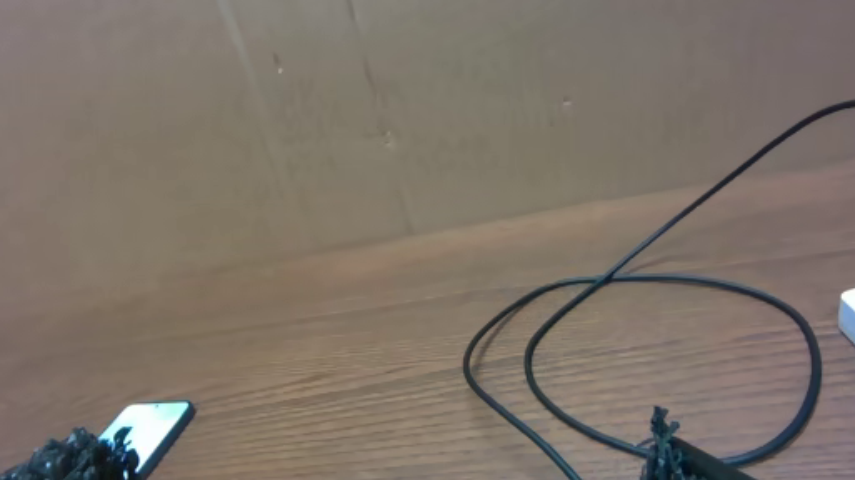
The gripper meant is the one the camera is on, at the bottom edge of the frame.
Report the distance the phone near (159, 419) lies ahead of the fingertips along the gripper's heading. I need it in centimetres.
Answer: 27.9 cm more.
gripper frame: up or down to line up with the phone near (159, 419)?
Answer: The gripper should go down.
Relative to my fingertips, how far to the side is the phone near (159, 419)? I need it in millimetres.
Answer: 189 mm left.
